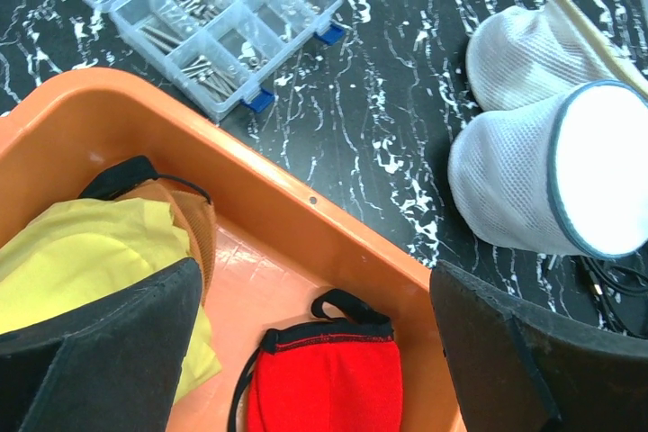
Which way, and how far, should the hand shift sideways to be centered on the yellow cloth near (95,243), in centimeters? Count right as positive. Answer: -15.1
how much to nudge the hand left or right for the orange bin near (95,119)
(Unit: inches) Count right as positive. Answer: -6.2
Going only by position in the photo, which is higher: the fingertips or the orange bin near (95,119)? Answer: the orange bin near (95,119)
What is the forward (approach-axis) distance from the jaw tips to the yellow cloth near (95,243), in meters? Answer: 0.074
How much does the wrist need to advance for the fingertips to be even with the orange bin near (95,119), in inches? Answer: 5.9
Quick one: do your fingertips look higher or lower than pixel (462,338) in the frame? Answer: higher
